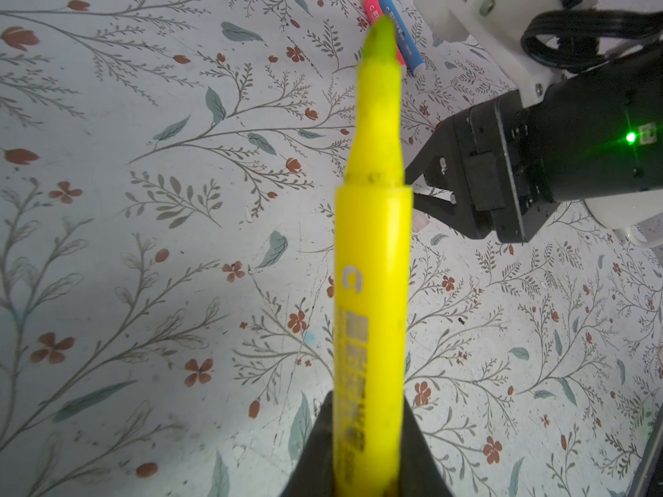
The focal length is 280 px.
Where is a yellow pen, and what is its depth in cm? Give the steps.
Position in the image: (364, 468)
Edge pixels: (335, 255), (408, 259)
Size in pixels = sqrt((408 - 335)**2 + (259 - 255)**2) = 73 px
Actual size ~ 1.4 cm
Depth = focal length * actual size / size in pixels = 280 * 1.4 / 73 = 5.4 cm
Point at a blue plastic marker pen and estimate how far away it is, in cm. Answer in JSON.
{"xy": [411, 56], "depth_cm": 31.3}
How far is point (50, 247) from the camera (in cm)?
14.1
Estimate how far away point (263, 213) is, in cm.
19.4
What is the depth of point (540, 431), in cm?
24.2
